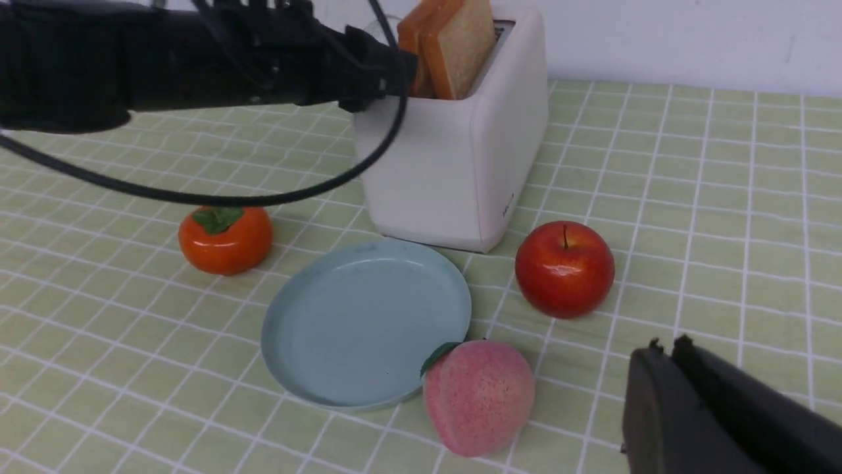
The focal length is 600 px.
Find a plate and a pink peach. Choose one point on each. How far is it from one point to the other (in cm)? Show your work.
Plate: at (372, 307), depth ≈ 54.8 cm
Pink peach: at (477, 377), depth ≈ 39.8 cm
Gap across the image ≈ 9.1 cm
Depth gap = 54.8 − 39.8 = 15.0 cm
Total distance = √(gap across the image² + depth gap²) = √(9.1² + 15.0²) = 17.5 cm
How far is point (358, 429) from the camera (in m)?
0.465
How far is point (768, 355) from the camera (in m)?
0.461
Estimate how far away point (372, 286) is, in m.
0.567
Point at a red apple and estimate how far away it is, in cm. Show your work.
Position in the image: (566, 257)
Edges: (515, 270), (614, 270)
Span in the image = 614 − 515 = 99 px
Physical span ≈ 7.8 cm
Distance = focal length × physical span ÷ span in the image = 600 × 7.8 ÷ 99 = 47.3 cm
